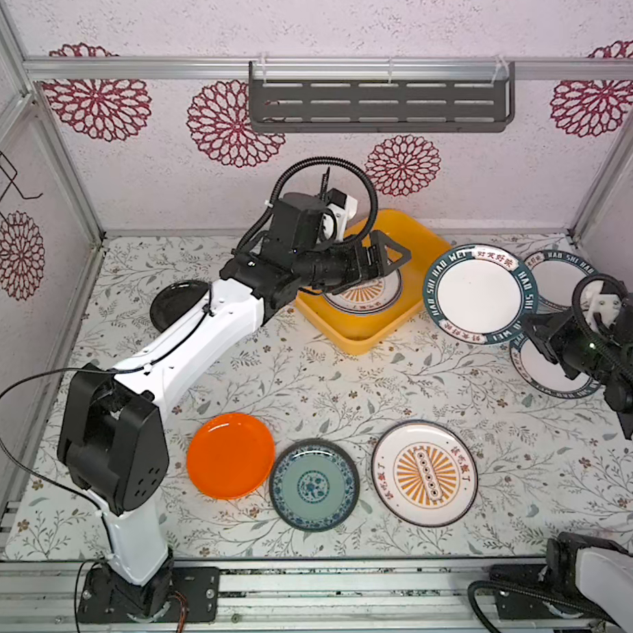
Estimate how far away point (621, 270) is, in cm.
114.5
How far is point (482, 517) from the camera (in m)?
0.830
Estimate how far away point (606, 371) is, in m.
0.644
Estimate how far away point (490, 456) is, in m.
0.895
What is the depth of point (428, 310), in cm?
82.8
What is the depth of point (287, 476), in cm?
86.6
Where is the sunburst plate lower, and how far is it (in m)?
(422, 473), 0.869 m
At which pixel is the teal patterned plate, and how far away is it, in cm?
(314, 483), 85.9 cm
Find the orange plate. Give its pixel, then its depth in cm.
(229, 455), 87.5 cm
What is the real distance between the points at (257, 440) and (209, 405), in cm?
12.2
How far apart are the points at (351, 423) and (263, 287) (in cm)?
44.0
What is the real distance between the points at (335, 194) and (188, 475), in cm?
52.7
